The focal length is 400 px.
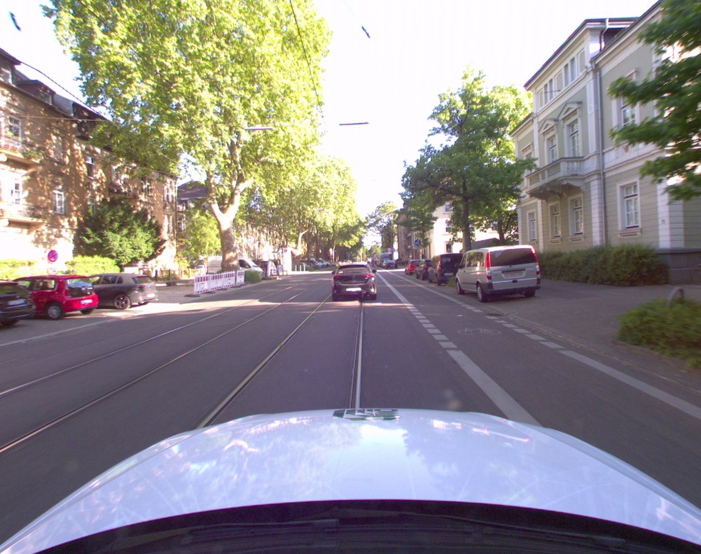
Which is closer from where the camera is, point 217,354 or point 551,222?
point 217,354

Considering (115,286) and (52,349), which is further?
(115,286)

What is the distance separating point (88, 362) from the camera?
670 centimetres

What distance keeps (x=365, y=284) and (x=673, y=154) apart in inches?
379

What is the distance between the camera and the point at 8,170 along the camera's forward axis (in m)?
25.3

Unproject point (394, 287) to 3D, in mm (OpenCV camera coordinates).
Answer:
(2409, 535, 21588)

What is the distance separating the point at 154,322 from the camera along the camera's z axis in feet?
37.9

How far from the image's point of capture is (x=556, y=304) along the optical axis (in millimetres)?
11543

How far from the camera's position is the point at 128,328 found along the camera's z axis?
1067 centimetres

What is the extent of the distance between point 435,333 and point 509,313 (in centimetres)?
402

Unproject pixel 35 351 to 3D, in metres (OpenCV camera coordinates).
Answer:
(-6.27, 1.44, 8.18)

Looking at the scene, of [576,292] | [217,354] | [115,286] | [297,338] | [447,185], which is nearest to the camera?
[217,354]

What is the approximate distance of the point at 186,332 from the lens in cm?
944

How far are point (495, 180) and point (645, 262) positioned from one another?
23.3ft

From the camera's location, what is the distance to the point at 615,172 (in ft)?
54.4

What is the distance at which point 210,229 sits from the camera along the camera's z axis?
50189mm

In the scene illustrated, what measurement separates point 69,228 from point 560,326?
113 ft

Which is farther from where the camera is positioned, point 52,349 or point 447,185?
point 447,185

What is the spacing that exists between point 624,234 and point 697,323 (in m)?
12.8

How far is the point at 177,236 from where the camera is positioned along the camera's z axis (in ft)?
159

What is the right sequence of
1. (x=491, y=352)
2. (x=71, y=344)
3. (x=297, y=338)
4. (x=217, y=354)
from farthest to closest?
(x=71, y=344), (x=297, y=338), (x=217, y=354), (x=491, y=352)

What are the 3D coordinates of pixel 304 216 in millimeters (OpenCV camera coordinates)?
(-8037, -10495, 69735)

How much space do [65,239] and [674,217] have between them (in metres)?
37.0
